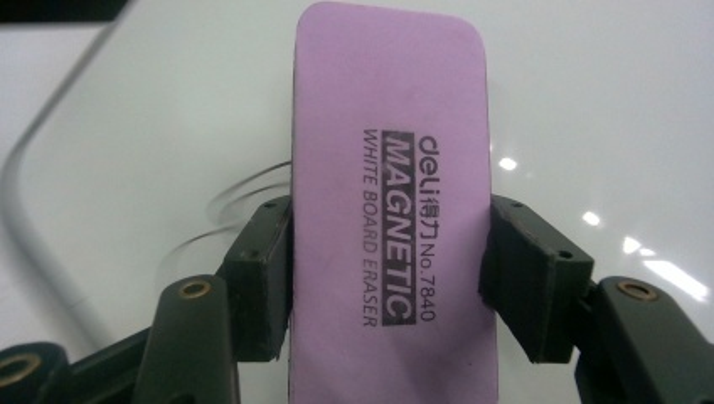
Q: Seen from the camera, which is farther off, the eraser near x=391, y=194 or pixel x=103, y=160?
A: Pixel x=103, y=160.
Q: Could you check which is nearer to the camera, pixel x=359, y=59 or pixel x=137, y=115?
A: Pixel x=359, y=59.
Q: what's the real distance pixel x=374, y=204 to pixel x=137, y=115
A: 13.2 centimeters.
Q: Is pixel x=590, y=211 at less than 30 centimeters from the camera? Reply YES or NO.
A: YES.
